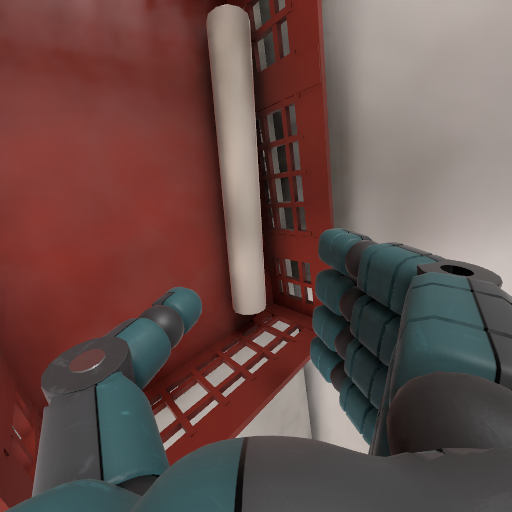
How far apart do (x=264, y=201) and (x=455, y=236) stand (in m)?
0.21

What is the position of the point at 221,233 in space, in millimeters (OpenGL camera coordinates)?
(-41, 27, -280)

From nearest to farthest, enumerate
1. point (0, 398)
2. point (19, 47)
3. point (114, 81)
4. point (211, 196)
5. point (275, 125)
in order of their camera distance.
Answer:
point (0, 398)
point (19, 47)
point (114, 81)
point (211, 196)
point (275, 125)

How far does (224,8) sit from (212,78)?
52mm

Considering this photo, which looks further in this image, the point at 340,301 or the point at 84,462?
the point at 340,301

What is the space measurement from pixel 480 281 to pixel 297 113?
0.718 ft

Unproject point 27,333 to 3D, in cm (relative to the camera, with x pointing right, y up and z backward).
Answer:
(-16.8, -5.7, -17.4)

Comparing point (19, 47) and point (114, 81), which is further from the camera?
point (114, 81)

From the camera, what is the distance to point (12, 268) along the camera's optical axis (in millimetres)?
164

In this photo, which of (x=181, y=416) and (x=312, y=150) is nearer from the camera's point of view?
(x=181, y=416)

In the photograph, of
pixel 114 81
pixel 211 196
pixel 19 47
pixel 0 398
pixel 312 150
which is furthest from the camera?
pixel 211 196

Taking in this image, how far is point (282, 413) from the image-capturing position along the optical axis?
430 mm

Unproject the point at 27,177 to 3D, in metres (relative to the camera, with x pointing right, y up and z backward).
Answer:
(-0.158, 0.054, -0.164)

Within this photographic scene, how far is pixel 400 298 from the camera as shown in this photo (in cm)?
9.8

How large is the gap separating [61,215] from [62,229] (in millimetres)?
11

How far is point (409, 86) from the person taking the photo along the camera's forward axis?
0.736ft

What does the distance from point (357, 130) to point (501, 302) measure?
262 mm

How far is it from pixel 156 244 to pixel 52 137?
0.351ft

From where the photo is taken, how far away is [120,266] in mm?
210

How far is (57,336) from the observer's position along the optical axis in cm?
18.6

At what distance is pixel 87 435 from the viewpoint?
0.07m

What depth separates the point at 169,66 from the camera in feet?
0.71

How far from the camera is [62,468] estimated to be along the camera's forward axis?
2.54 inches
